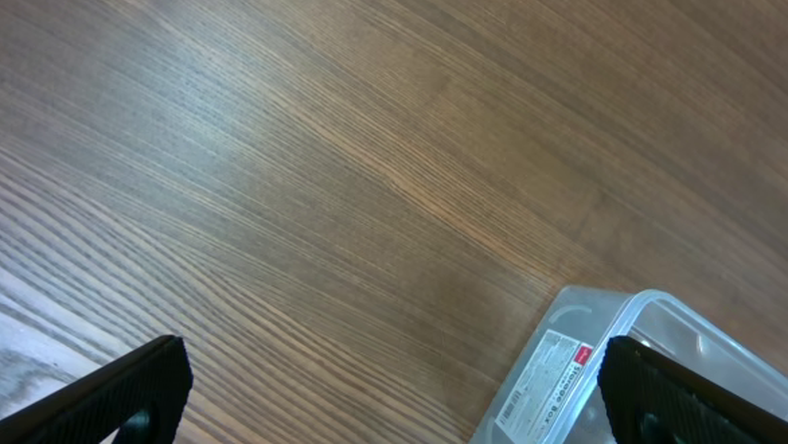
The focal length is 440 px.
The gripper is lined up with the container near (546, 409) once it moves 93 mm right and 165 mm down.
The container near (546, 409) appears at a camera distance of 274 mm.
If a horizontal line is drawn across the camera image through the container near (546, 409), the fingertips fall above it.
